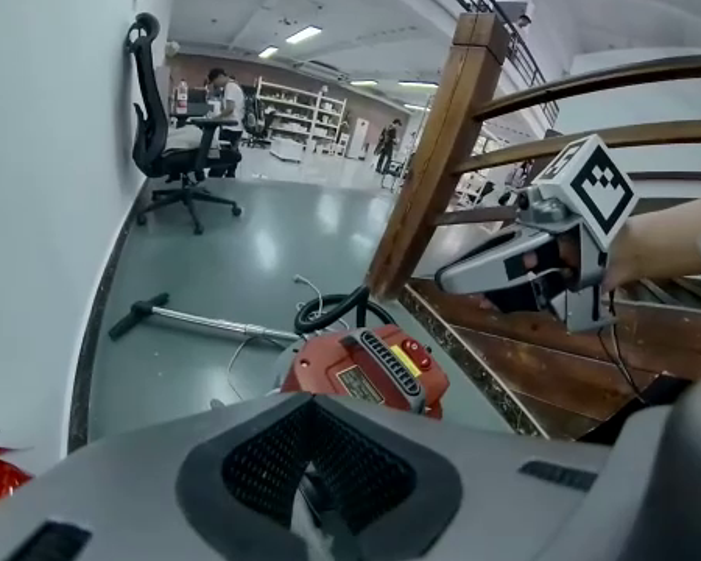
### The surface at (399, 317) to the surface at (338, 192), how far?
210 cm

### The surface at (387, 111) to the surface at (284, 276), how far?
629 cm

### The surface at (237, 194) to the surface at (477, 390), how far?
214 cm

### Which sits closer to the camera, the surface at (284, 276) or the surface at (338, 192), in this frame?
The surface at (284, 276)

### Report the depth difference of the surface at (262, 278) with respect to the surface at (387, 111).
-437 cm

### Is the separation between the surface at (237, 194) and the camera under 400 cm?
Yes

